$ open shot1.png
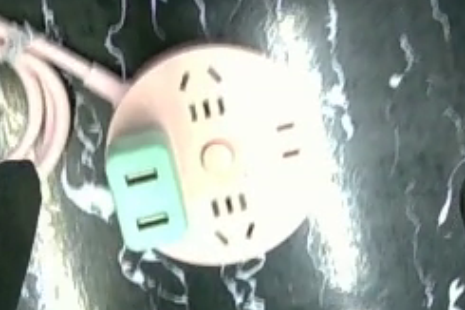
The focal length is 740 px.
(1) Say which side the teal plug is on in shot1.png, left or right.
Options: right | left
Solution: left
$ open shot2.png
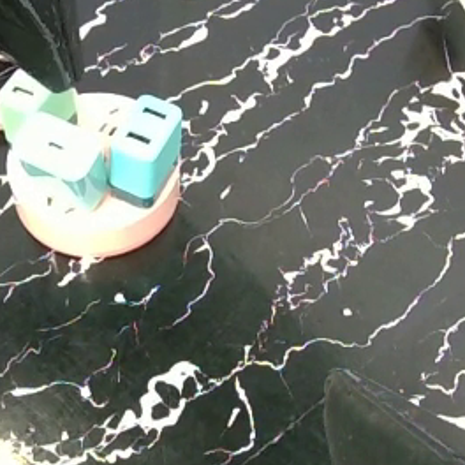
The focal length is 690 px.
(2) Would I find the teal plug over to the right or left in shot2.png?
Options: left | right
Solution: left
